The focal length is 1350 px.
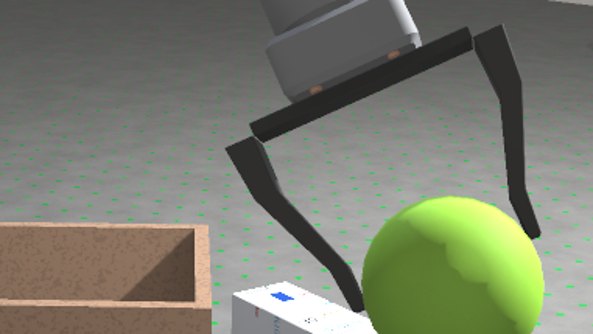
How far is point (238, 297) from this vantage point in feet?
4.35

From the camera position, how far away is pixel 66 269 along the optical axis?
1.12 meters

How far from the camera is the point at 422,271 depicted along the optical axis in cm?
51.6

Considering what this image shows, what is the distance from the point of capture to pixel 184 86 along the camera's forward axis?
9.429ft

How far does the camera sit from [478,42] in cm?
54.8

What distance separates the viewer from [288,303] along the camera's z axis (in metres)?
1.31

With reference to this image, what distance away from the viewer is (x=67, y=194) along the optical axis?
2016 mm
